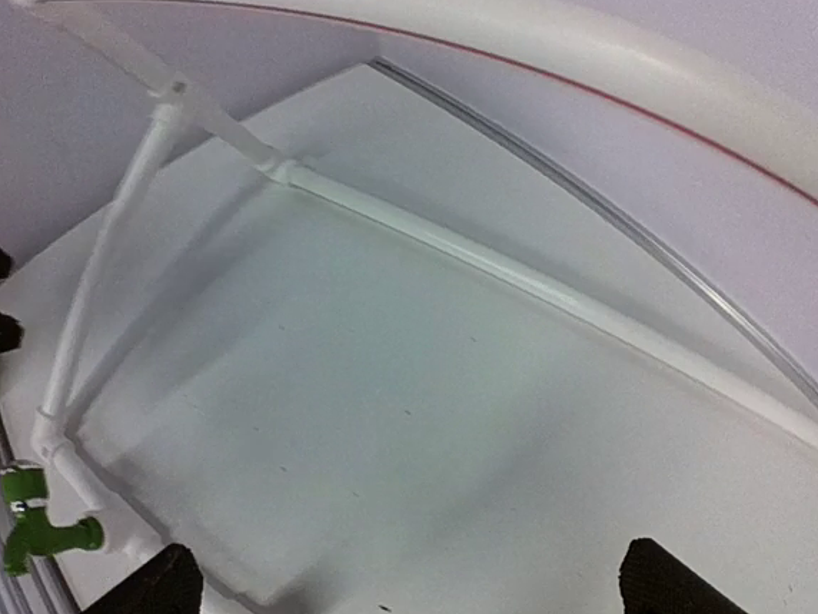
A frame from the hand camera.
Query: Which way to the green faucet near (36, 518) from the tool tip, left or right?
Result: left
Query: How much approach distance remains between the fingertips and the green faucet near (36, 518)? Report lengths in centimeters. Roughly is fine.
Result: 11
